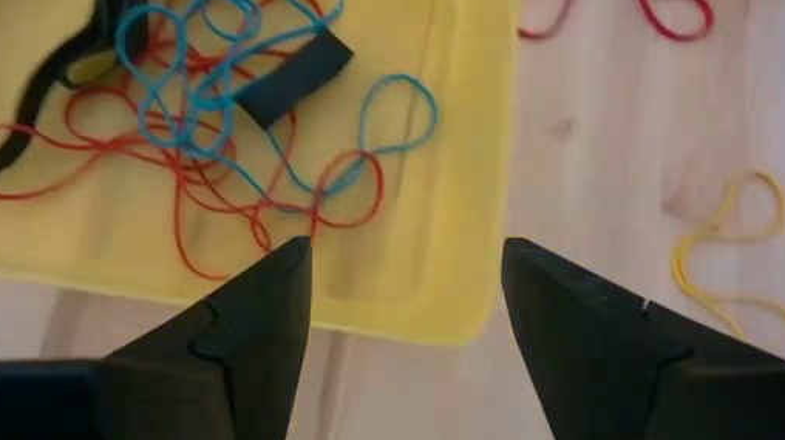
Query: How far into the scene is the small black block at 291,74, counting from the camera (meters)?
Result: The small black block at 291,74 lies at roughly 0.220 m from the camera.
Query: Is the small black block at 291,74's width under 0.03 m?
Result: yes
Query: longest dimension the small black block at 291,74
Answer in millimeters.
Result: The object referred to as the small black block at 291,74 is roughly 54 mm long.
